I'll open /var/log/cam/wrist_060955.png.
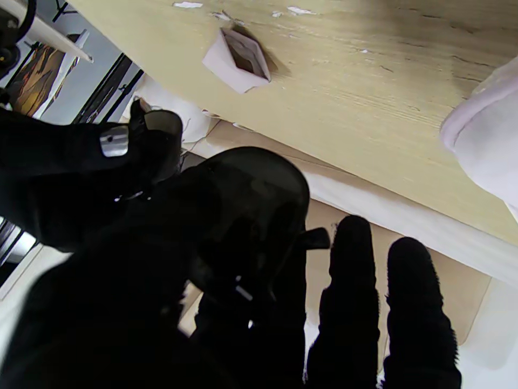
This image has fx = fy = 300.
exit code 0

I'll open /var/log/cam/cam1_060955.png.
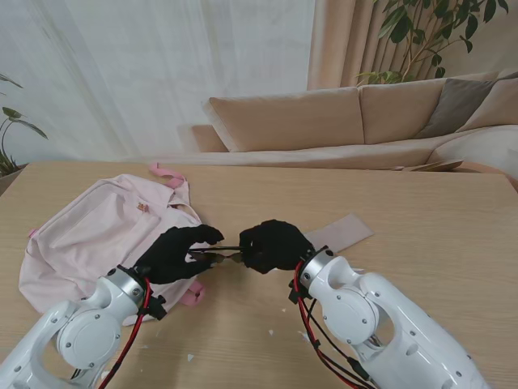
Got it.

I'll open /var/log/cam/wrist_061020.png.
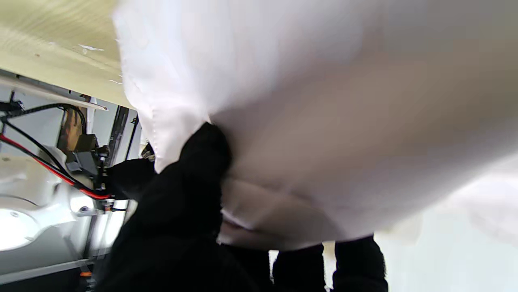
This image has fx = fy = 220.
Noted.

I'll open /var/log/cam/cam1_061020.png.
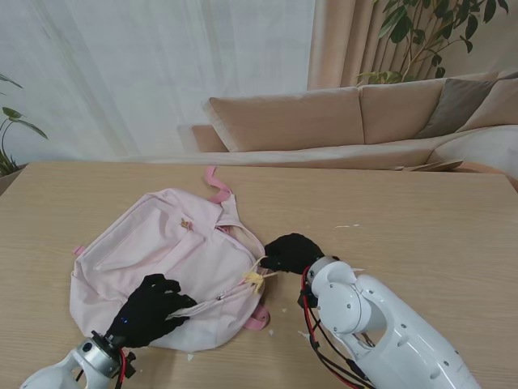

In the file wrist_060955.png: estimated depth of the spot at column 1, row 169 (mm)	169
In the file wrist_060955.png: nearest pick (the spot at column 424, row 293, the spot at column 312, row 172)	spot at column 424, row 293
